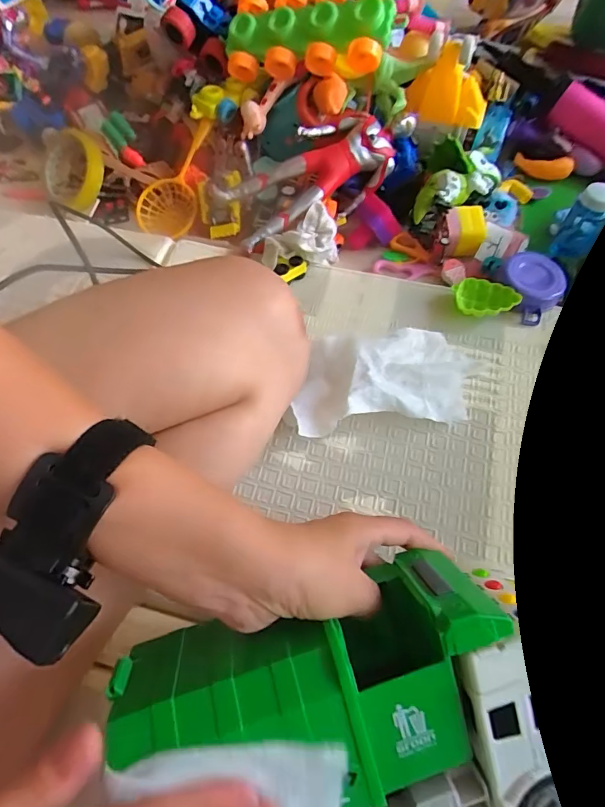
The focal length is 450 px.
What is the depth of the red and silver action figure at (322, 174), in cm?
50.8
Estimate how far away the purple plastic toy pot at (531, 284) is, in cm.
46.2
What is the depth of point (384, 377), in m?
0.387
